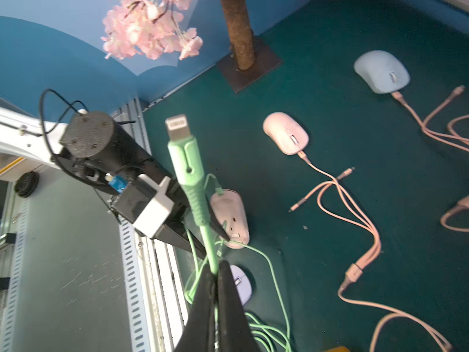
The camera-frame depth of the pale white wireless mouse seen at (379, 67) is 40.0 cm.
